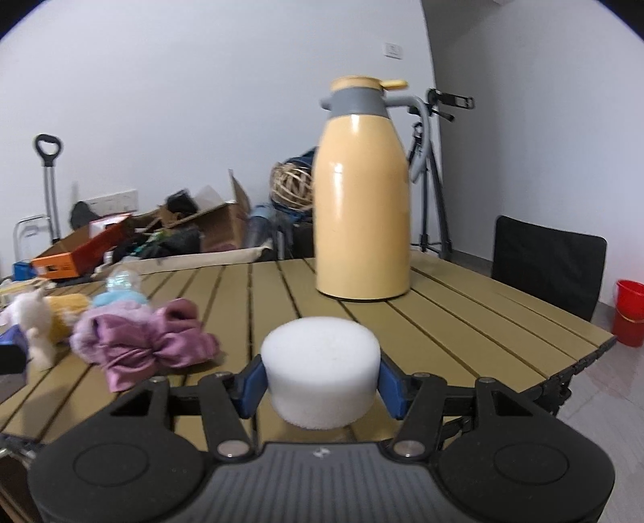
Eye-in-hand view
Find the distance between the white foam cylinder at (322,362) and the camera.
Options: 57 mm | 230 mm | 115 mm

115 mm

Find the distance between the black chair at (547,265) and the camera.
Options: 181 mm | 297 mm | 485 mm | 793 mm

485 mm

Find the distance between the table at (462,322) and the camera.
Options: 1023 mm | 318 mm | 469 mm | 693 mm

318 mm

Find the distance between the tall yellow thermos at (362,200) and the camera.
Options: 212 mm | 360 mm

360 mm

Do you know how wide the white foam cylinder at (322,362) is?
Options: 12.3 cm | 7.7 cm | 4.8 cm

4.8 cm

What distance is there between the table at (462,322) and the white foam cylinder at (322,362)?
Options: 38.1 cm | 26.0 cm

26.0 cm

